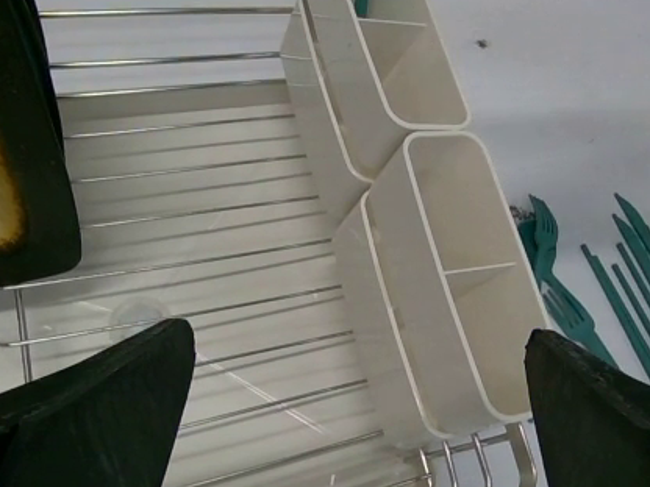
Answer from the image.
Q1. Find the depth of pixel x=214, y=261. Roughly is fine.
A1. about 40 cm

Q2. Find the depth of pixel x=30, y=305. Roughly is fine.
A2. about 36 cm

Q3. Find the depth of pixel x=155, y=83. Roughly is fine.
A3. about 45 cm

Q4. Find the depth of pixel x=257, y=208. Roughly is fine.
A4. about 42 cm

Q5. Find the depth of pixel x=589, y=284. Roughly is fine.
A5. about 47 cm

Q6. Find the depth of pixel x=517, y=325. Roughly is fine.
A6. about 26 cm

